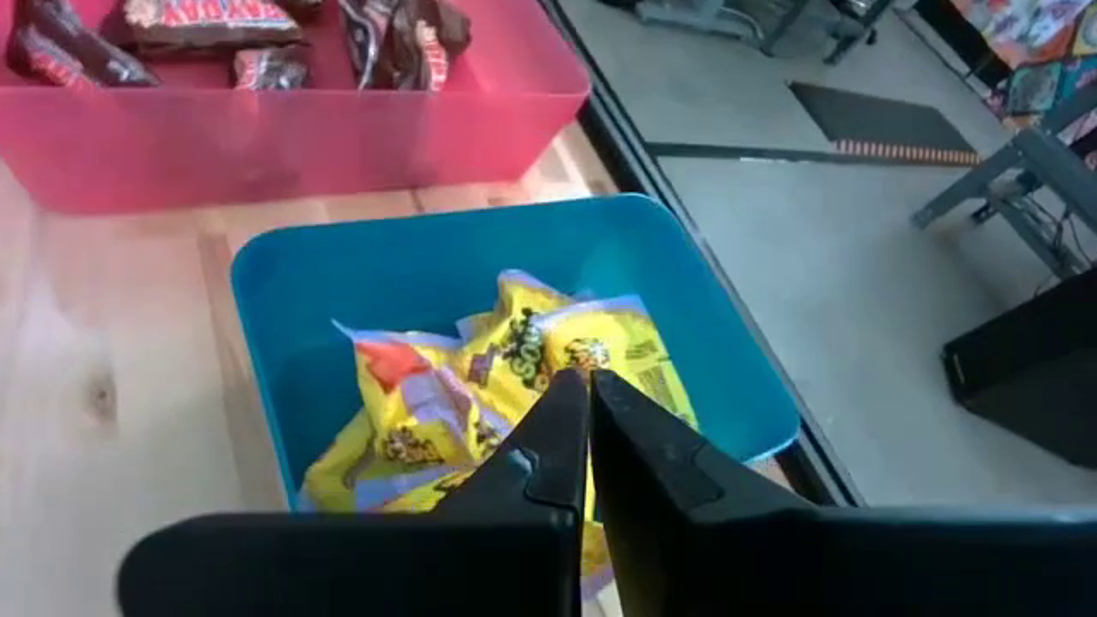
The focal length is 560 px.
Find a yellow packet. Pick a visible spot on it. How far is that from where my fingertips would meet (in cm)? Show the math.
Where the fingertips would meet: pixel (600, 401), depth ≈ 10.9 cm
Yellow packet: pixel (501, 367), depth ≈ 21.8 cm
Ahead = object depth - fingertip depth = 21.8 - 10.9 = 10.9 cm
Right of the fingertips ≈ -2.8 cm
Down from the fingertips ≈ 0.5 cm
Distance = √(ahead² + right² + down²) = √(10.9² + (-2.8)² + 0.5²) = 11.3 cm
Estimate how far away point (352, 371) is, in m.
0.227
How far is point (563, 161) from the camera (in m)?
0.359
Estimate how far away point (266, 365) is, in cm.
21.3
